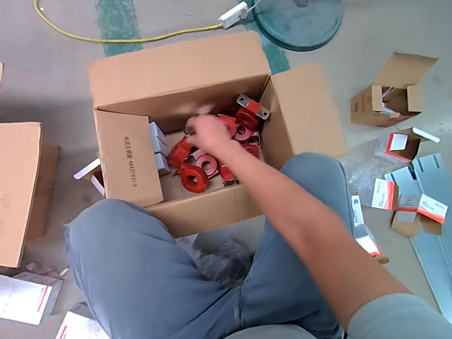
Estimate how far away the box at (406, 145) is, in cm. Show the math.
Opposite edges: (374, 155), (436, 137)
Physical size ~ 25.2 cm
Size in pixels = sqrt((436 - 374)**2 + (155 - 137)**2) = 65 px
Focal length ~ 200 px
Distance from the camera = focal length * physical size / size in pixels = 200 * 25.2 / 65 = 77.5 cm
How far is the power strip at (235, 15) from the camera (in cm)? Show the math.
Opposite edges: (221, 23), (247, 5)
Physical size ~ 13.5 cm
Size in pixels = sqrt((247 - 221)**2 + (23 - 5)**2) = 32 px
Distance from the camera = focal length * physical size / size in pixels = 200 * 13.5 / 32 = 84.4 cm
